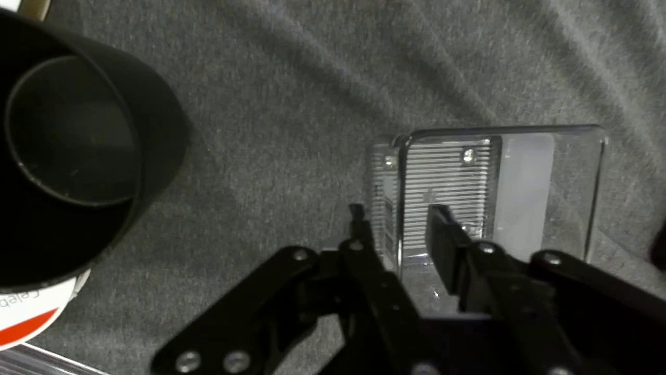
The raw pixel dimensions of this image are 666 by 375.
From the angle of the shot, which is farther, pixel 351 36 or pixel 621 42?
pixel 621 42

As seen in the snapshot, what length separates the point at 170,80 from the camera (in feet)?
0.681

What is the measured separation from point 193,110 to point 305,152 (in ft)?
0.220

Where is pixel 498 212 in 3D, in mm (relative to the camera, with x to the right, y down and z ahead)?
(112, 15, 257)

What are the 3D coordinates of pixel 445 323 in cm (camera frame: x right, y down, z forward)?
(2.8, 3.3, 9.4)

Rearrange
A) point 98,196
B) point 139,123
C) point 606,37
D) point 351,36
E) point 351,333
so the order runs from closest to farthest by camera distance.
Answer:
point 351,333 < point 139,123 < point 98,196 < point 351,36 < point 606,37

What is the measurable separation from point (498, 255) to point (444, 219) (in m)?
0.035

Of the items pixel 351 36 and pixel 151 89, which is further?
pixel 351 36

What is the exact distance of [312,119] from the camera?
226 millimetres

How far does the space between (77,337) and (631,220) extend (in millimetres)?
387

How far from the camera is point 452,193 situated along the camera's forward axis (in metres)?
0.250

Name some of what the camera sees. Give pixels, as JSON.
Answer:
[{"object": "clear plastic case", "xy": [499, 188]}]

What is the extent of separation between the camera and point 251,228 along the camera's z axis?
235mm

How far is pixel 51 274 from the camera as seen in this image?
0.123 meters

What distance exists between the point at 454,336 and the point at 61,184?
19.3 centimetres

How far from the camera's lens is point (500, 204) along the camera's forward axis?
10.07 inches

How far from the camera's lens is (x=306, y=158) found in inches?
9.09

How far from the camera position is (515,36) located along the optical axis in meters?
0.235
